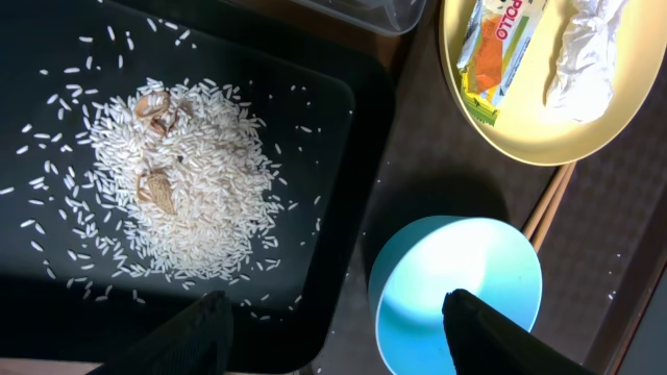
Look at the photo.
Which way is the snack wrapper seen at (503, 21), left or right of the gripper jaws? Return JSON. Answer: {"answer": "right"}
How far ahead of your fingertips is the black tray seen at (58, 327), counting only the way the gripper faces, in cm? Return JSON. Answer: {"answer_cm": 5.7}
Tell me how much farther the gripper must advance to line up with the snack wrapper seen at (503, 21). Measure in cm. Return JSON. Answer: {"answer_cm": 17.6}
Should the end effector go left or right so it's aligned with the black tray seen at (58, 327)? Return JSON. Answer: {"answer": "left"}
